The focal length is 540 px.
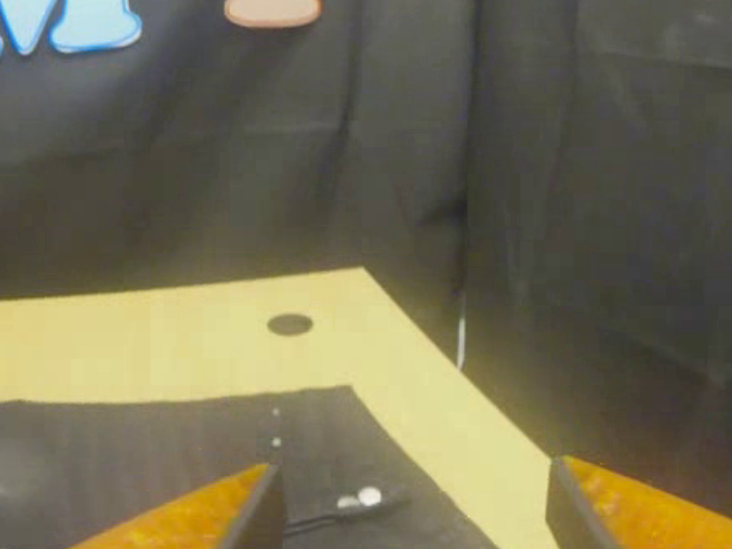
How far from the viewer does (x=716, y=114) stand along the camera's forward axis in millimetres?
440

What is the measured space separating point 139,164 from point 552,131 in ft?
2.009

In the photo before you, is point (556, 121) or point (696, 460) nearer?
point (696, 460)

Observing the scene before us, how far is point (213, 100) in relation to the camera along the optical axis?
2.441 ft

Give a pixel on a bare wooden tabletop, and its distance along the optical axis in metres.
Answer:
(52,343), 0.562 metres

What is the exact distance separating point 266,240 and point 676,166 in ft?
2.050

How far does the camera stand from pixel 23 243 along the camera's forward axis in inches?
28.47

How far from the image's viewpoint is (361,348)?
600 mm

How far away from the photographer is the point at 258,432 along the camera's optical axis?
42.3 centimetres

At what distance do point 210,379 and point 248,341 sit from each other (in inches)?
3.77

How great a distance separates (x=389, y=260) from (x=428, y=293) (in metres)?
0.105

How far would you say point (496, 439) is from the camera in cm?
44.5

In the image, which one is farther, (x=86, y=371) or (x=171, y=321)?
(x=171, y=321)

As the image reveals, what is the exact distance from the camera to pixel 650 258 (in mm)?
558

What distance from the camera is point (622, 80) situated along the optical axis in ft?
1.768

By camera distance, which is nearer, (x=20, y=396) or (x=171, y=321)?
(x=20, y=396)

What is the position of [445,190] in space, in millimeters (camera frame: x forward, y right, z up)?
(868, 133, 159)

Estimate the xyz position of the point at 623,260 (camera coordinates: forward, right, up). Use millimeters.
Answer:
(597, 318, 15)
